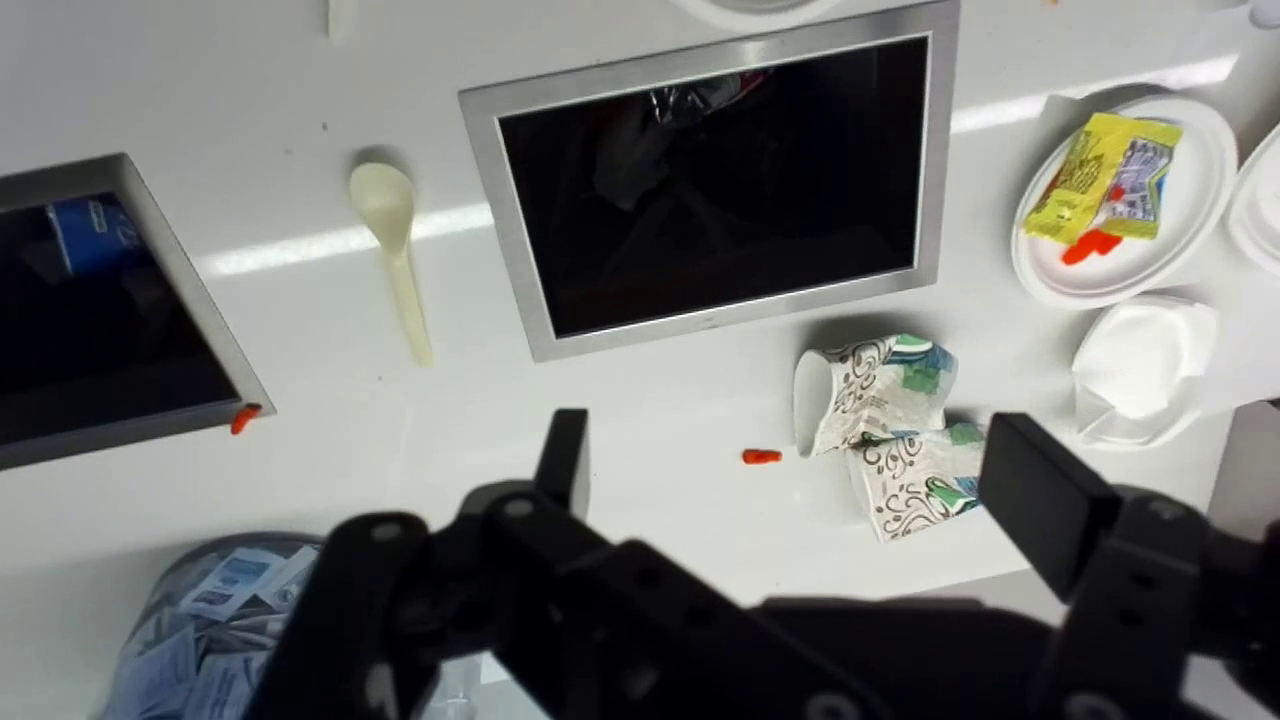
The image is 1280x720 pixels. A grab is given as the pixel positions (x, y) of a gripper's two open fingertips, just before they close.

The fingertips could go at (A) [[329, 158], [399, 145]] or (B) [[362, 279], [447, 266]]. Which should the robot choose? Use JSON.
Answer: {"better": "B", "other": "slips"}

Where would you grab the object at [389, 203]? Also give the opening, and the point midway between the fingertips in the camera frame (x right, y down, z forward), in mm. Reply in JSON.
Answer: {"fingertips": [[369, 259], [433, 247]], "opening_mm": 40, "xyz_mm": [-150, -67, 450]}

